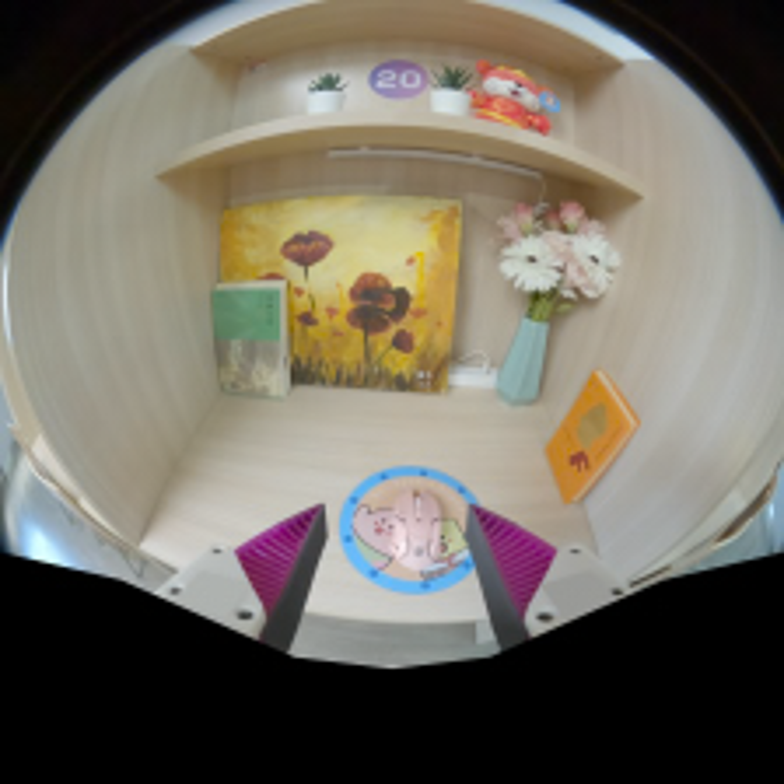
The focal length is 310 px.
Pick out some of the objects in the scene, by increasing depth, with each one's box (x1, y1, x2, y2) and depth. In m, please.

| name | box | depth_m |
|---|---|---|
| pink and white flower | [560, 203, 584, 234] | 0.370 |
| pink and white flower | [578, 217, 606, 238] | 0.375 |
| orange book | [546, 371, 640, 504] | 0.383 |
| pink and white flower | [542, 231, 588, 301] | 0.399 |
| pink and white flower | [542, 206, 564, 231] | 0.416 |
| pink and white flower | [497, 203, 539, 242] | 0.423 |
| yellow flower painting | [220, 196, 462, 392] | 0.552 |
| green book | [214, 280, 290, 399] | 0.556 |
| light blue vase | [497, 318, 550, 406] | 0.577 |
| white power strip | [448, 364, 497, 388] | 0.680 |

